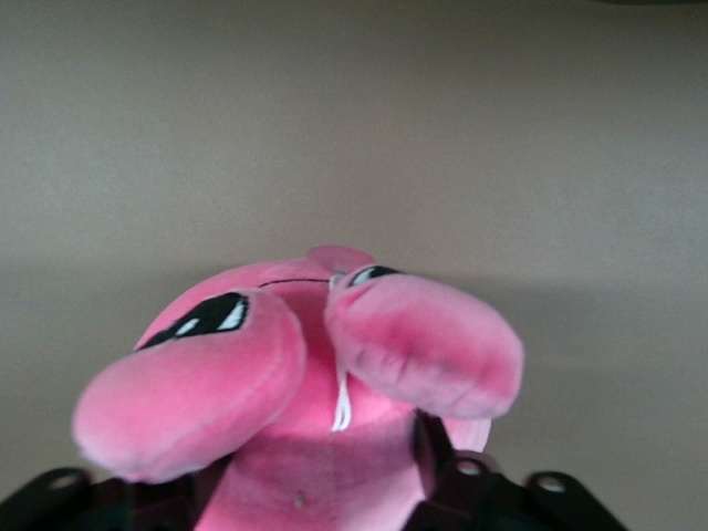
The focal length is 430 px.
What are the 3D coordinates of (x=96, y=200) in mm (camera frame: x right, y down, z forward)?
(-166, -42, 271)

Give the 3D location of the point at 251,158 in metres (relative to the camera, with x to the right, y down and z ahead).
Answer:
(-0.067, -0.069, 0.273)

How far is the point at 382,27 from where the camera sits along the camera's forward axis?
0.27 metres

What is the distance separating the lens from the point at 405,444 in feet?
0.50

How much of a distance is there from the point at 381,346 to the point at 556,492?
56 mm

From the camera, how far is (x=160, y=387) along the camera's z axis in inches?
4.20

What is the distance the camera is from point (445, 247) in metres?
0.28

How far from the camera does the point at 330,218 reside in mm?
278

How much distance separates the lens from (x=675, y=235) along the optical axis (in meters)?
0.29

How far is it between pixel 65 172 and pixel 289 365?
236 millimetres

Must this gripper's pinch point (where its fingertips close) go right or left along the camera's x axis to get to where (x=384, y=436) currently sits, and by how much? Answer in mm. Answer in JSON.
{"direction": "right", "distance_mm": 21}

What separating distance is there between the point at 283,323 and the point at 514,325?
0.20 meters

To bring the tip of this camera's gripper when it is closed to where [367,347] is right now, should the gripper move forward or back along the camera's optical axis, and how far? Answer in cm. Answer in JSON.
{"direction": "back", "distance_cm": 3.6}

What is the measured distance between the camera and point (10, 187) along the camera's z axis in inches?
10.56

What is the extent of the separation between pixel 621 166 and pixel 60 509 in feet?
1.08

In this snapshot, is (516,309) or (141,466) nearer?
(141,466)

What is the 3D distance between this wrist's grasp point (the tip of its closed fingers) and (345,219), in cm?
14.6

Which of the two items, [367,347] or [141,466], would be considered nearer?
[141,466]

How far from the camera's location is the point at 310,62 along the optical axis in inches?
10.64

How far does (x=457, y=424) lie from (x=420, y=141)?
18.8 cm

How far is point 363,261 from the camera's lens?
0.907 ft

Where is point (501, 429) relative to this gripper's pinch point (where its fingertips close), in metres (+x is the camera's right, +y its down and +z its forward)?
(0.110, 0.052, 0.128)

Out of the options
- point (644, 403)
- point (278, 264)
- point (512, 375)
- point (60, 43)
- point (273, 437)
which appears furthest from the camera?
point (644, 403)

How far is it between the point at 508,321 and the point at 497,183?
0.09 metres

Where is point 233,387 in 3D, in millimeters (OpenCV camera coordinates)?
(-32, 32, 113)

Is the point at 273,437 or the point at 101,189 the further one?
the point at 101,189

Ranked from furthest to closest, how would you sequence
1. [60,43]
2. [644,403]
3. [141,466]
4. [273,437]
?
[644,403], [60,43], [273,437], [141,466]
